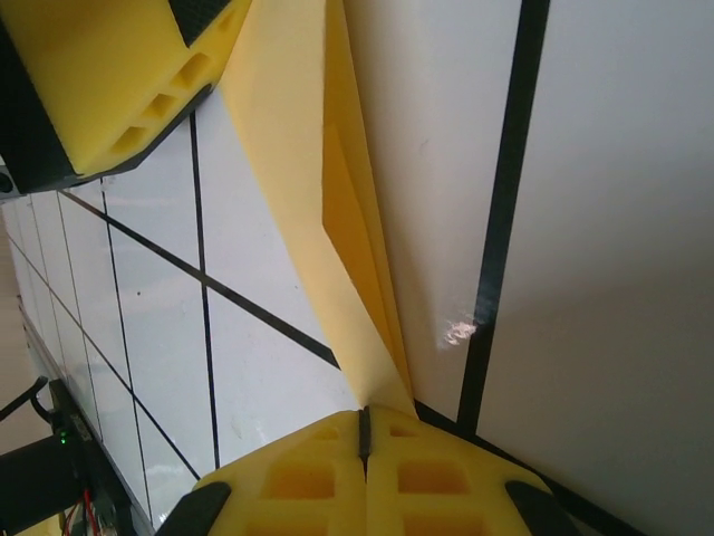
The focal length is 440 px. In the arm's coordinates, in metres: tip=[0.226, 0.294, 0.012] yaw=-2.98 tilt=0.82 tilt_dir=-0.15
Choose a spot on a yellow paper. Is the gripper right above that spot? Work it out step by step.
Yellow paper: at (288, 88)
Spot straight below the gripper: (380, 427)
Offset right in the picture: about -0.020 m
Offset up in the picture: about 0.071 m
Picture right, in the arm's axes = (cos(yaw), sin(yaw)) = (cos(-2.98), sin(-2.98)) = (-0.987, -0.161)
Picture up, in the arm's axes = (-sin(yaw), cos(yaw)) = (0.161, -0.987)
Move = offset right * picture right + offset up * picture up = -0.020 * (-0.987, -0.161) + 0.071 * (0.161, -0.987) = (0.031, -0.067) m
New position = tip + move = (0.226, 0.294) + (0.031, -0.067) = (0.257, 0.227) m
Length of the move = sqrt(0.031^2 + (-0.067)^2) = 0.074 m
Lined up (within 0.02 m)? 0.074 >= 0.02, so no
